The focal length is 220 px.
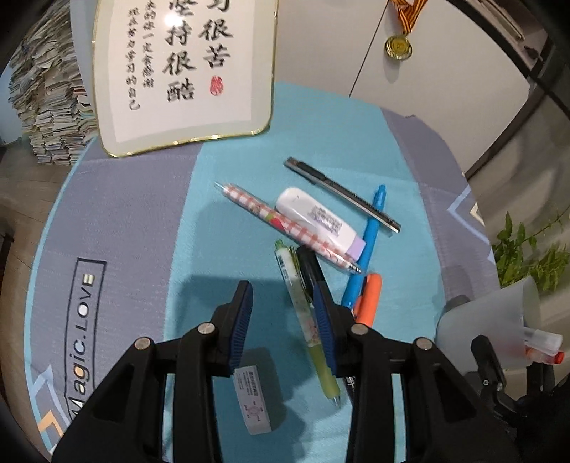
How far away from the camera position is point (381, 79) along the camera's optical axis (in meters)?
0.396

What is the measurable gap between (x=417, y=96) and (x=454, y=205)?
1.234ft

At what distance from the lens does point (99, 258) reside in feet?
0.431

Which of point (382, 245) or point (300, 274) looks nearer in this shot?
point (300, 274)

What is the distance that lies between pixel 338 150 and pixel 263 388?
0.780ft

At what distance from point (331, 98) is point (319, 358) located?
340mm

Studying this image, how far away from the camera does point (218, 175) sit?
0.610 feet

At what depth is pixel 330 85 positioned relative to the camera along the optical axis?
0.436 m

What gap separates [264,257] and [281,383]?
0.093 meters

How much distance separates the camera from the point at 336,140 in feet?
0.781

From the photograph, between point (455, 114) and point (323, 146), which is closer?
point (323, 146)

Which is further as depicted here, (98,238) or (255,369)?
(98,238)

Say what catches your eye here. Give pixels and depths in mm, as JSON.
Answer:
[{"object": "green pen", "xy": [303, 313], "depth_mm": 141}, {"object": "black marker", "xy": [310, 266], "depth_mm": 156}, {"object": "blue mat", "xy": [214, 220], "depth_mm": 167}, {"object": "dark utility knife", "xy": [342, 194], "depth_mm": 191}, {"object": "eraser", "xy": [251, 402], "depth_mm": 105}, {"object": "orange highlighter", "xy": [368, 297], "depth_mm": 150}]

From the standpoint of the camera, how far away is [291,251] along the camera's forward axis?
161 millimetres

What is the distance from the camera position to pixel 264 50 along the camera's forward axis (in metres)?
0.157

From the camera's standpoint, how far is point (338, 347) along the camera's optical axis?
7.2 cm

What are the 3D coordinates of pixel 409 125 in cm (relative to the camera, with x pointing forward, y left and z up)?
(31.0, -21.9, 19.0)

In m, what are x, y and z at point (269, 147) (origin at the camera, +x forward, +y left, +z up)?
(0.212, 0.017, 0.087)
